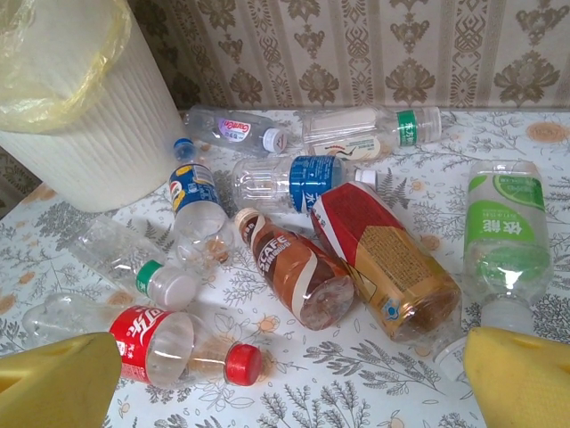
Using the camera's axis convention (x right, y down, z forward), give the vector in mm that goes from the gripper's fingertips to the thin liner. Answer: (-232, -199, 259)
